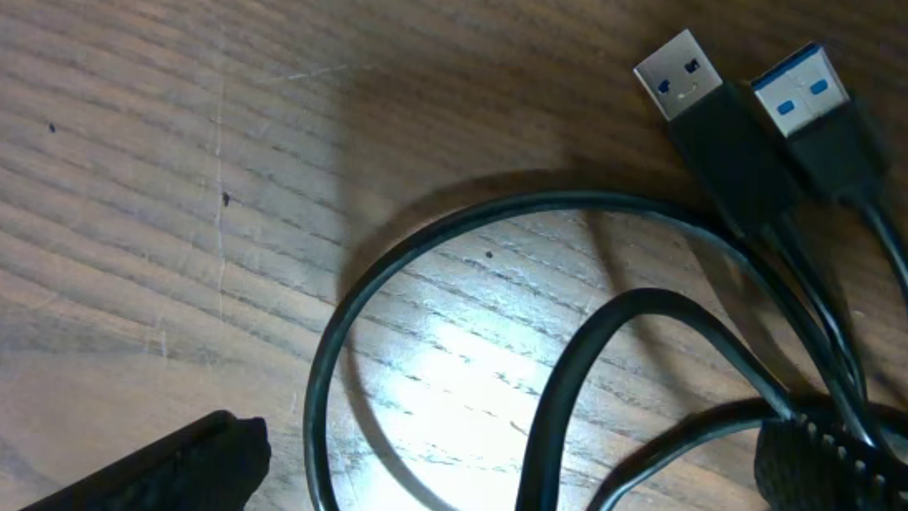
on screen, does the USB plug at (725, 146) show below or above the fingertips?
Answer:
Above.
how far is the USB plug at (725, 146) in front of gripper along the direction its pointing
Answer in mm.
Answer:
30 mm.
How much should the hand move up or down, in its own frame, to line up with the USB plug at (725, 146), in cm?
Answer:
4.6 cm up.
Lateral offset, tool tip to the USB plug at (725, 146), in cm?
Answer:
4.1 cm to the right.
